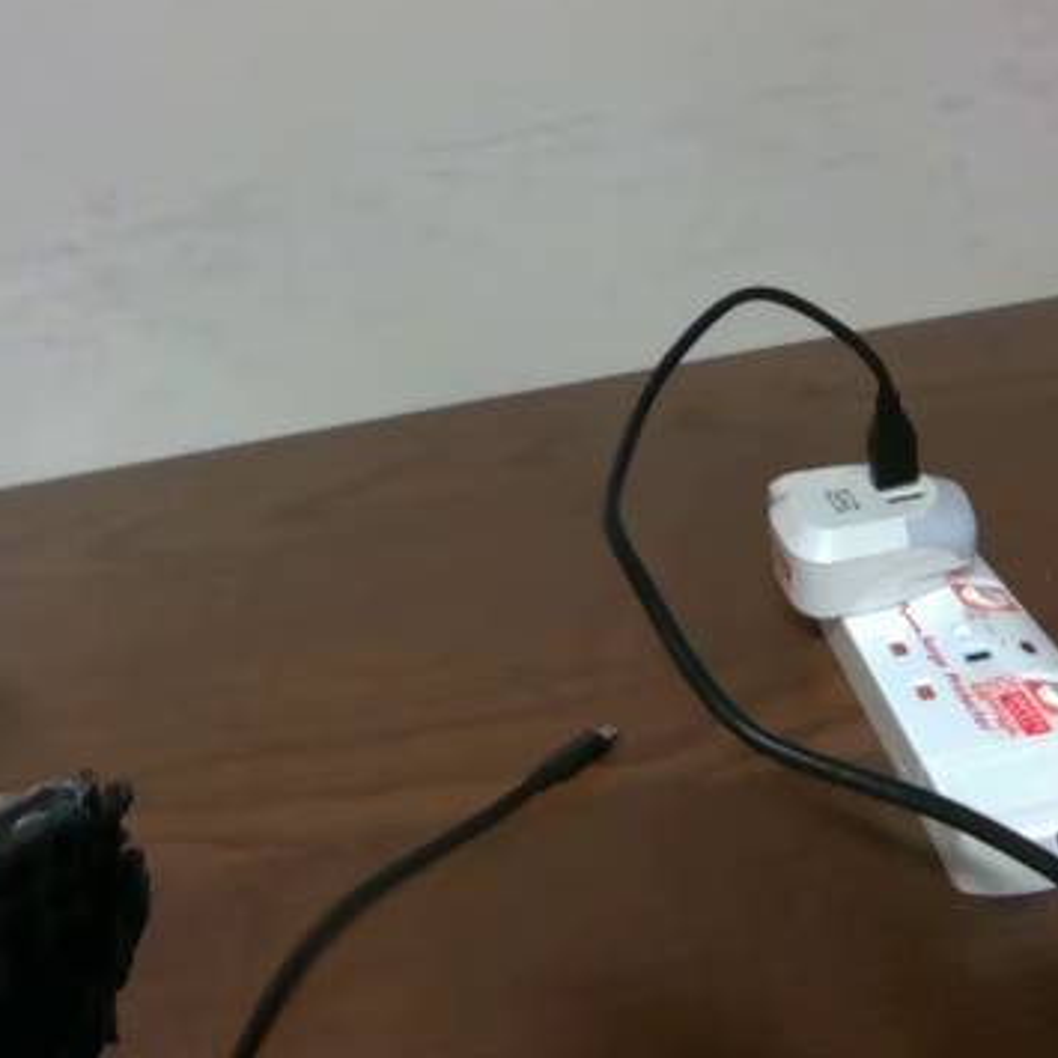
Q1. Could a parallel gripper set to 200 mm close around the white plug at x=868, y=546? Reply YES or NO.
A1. YES

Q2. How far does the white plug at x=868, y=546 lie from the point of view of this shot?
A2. 330 mm

